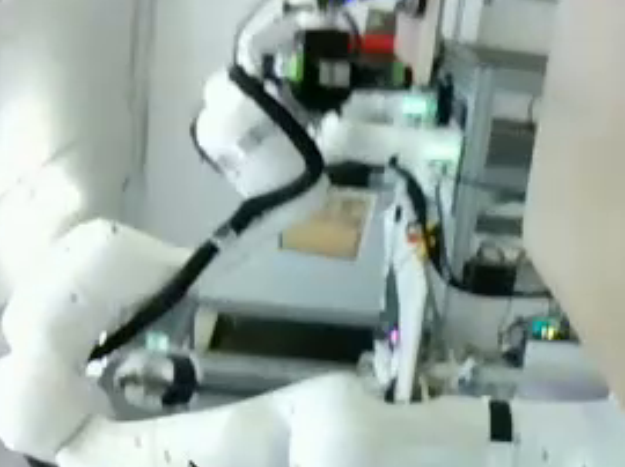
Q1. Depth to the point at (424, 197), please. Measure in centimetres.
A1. 252.9 cm

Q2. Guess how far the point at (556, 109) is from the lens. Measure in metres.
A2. 0.898 m

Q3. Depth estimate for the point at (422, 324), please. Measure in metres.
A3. 2.399 m

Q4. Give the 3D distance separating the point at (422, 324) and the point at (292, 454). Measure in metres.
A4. 1.613 m

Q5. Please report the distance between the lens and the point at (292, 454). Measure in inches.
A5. 32.4 in

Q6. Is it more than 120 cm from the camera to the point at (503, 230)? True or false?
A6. true

